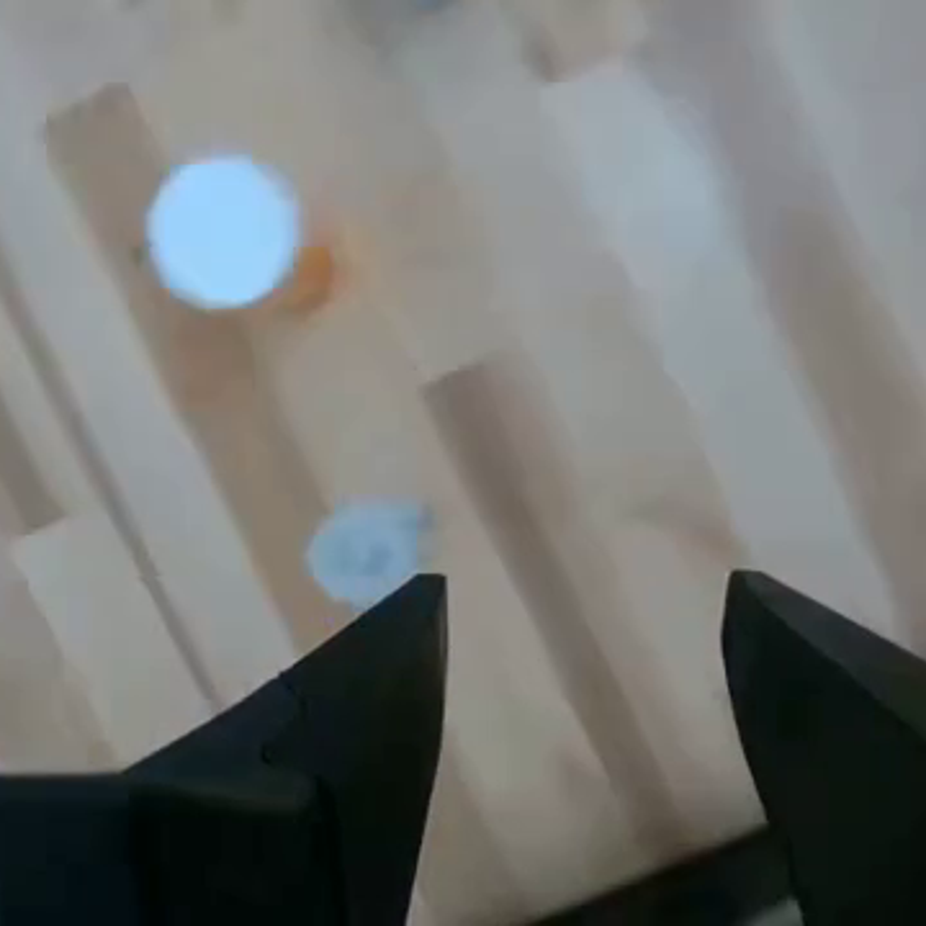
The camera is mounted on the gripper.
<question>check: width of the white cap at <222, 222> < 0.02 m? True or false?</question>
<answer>False.</answer>
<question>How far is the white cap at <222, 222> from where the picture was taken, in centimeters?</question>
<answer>The camera sees the white cap at <222, 222> at a depth of 25.2 cm.</answer>
